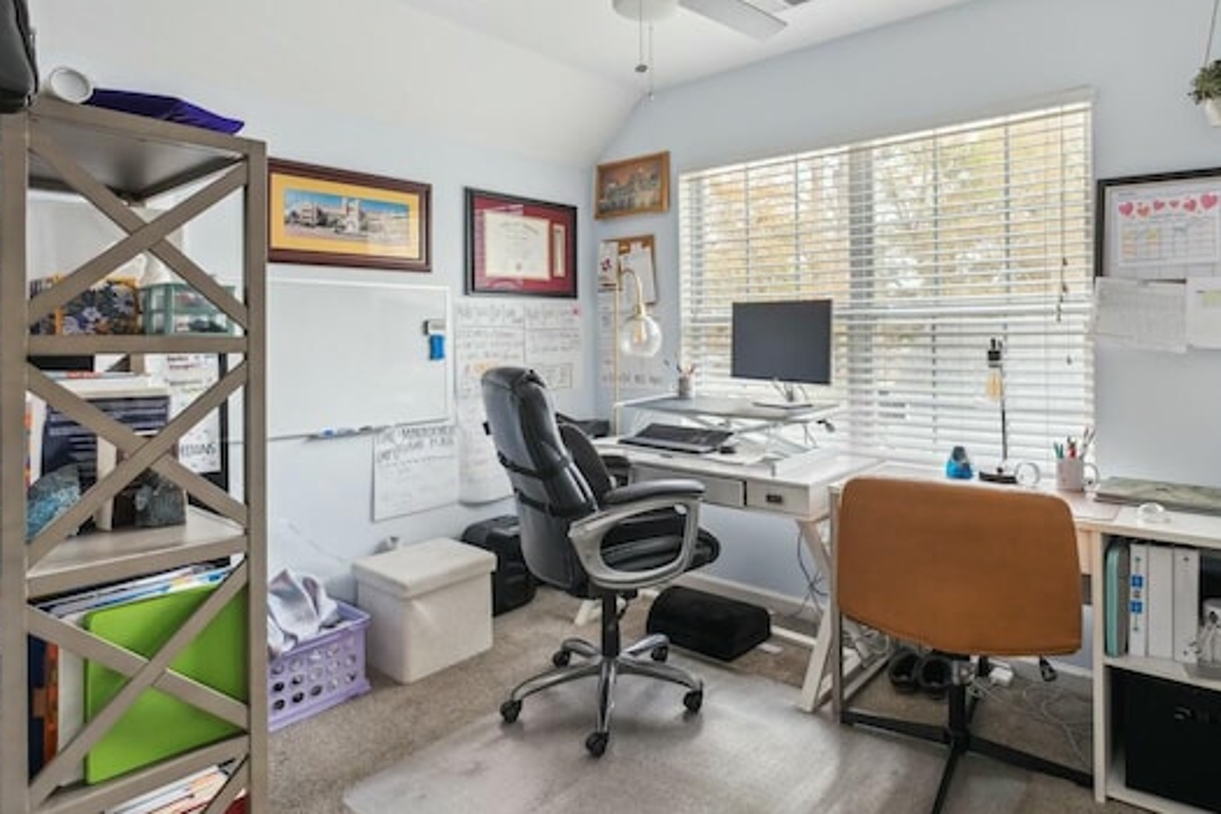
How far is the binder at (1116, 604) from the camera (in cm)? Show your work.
Endpoints: (1117, 539), (1113, 656)
Physical size ≈ 31.0 cm
Size in pixels = √((1117 − 1113)² + (656 − 539)²) = 117 px
Focal length ≈ 750 px
Depth = focal length × physical size / size in pixels = 750 × 31.0 / 117 = 198.7 cm
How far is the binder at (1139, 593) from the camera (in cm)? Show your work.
Endpoints: (1138, 544), (1137, 656)
Physical size ≈ 29.4 cm
Size in pixels = √((1138 − 1137)² + (656 − 544)²) = 112 px
Depth = focal length × physical size / size in pixels = 750 × 29.4 / 112 = 196.9 cm
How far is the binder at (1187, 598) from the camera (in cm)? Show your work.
Endpoints: (1187, 548), (1185, 663)
Physical size ≈ 29.6 cm
Size in pixels = √((1187 − 1185)² + (663 − 548)²) = 115 px
Depth = focal length × physical size / size in pixels = 750 × 29.6 / 115 = 193.0 cm
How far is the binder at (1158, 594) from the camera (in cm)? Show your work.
Endpoints: (1160, 546), (1160, 657)
Physical size ≈ 29.1 cm
Size in pixels = 657 − 546 = 111 px
Depth = focal length × physical size / size in pixels = 750 × 29.1 / 111 = 196.6 cm
